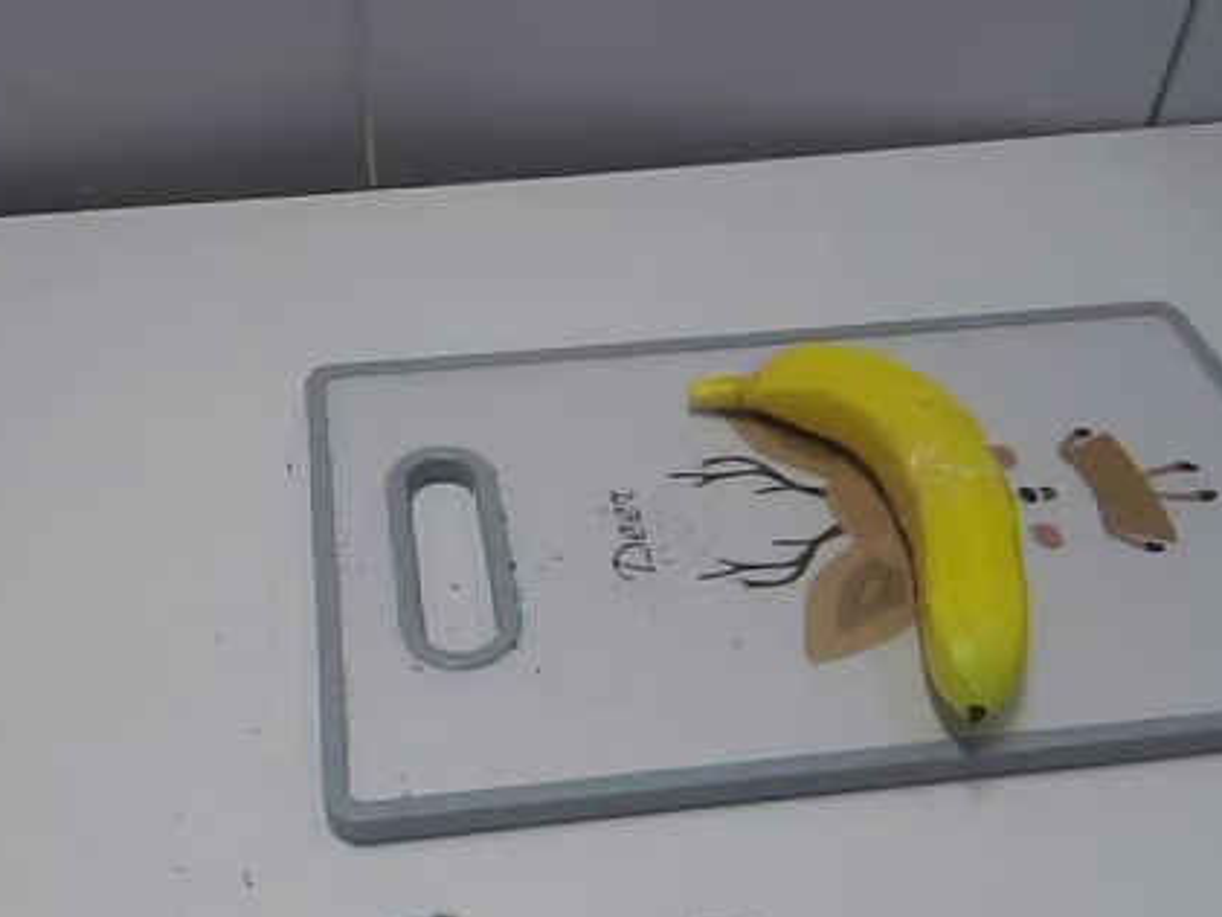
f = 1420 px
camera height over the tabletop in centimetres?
~34.9 centimetres
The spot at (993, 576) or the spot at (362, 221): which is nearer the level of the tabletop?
the spot at (362, 221)
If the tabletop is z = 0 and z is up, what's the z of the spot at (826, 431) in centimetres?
~1.6 centimetres
